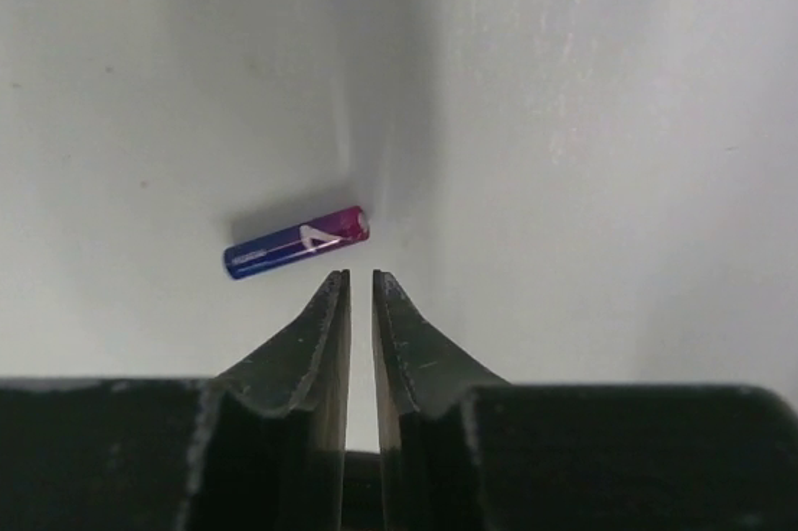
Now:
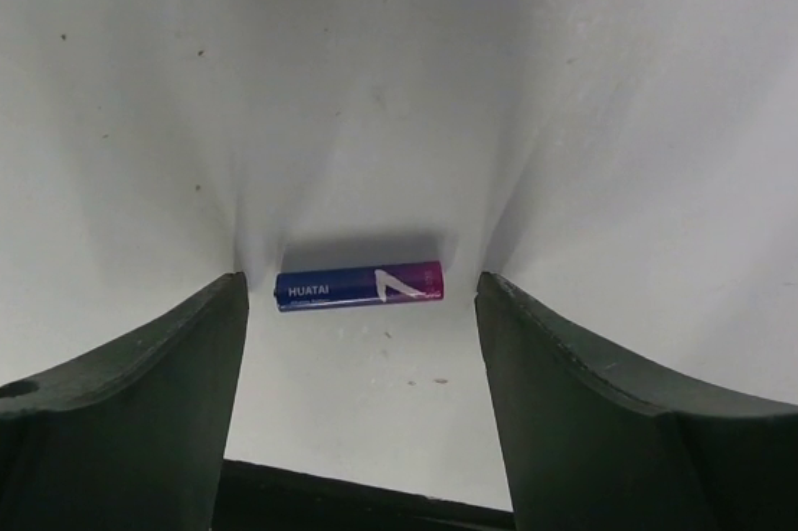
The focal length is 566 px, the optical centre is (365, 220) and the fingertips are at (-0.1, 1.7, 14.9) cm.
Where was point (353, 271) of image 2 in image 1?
[285, 232]
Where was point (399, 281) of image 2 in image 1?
[323, 232]
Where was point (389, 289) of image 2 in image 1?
[315, 241]
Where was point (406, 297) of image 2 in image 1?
[332, 244]
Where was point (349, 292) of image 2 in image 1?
[282, 252]
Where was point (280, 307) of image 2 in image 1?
[233, 275]
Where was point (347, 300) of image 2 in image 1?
[284, 257]
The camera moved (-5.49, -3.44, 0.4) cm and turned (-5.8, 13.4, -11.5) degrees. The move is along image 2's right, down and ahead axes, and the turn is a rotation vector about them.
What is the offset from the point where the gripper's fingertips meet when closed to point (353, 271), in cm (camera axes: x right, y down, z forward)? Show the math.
Same point in image 1: (285, 232)
Lens distortion: small
Corrected for the turn = (285, 232) rotated by (5.8, -13.4, 11.5) degrees = (148, 142)
Parallax in x = 148 - 353 = -205 px
Pixels from centre = 148 - 365 = -217 px
Depth = (focal length * move right - pixels from centre * move ahead) / parallax = (566 * (-5.49) - (-217) * 0.4) / (-205) = (-3107.34 - (-86.8)) / (-205) = -3020.54 / (-205) = 14.7 cm
Right of the camera = (x - centre x) * depth / focal length = (353 - 365) * 14.7 / 566 = -0.3 cm
Down from the camera = (y - centre y) * depth / focal length = (271 - 220) * 14.7 / 566 = 1.3 cm
Offset = (right, down, depth) - fingertips = (-0.3, 1.3, 14.7) - (-0.1, 1.7, 14.9) = (-0.2, -0.4, -0.2) cm
If I closed now, would that point be between the fingertips? yes
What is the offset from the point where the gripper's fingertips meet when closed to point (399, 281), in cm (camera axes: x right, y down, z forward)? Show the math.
Same point in image 1: (323, 232)
Lens distortion: small
Corrected for the turn = (323, 232) rotated by (5.8, -13.4, 11.5) degrees = (190, 151)
Parallax in x = 190 - 399 = -209 px
Pixels from centre = 190 - 365 = -175 px
Depth = (focal length * move right - pixels from centre * move ahead) / parallax = (566 * (-5.49) - (-175) * 0.4) / (-209) = (-3107.34 - (-70)) / (-209) = -3037.34 / (-209) = 14.5 cm
Right of the camera = (x - centre x) * depth / focal length = (399 - 365) * 14.5 / 566 = 0.9 cm
Down from the camera = (y - centre y) * depth / focal length = (281 - 220) * 14.5 / 566 = 1.6 cm
Offset = (right, down, depth) - fingertips = (0.9, 1.6, 14.5) - (-0.1, 1.7, 14.9) = (1.0, -0.1, -0.4) cm
If I closed now, would that point be between the fingertips? yes
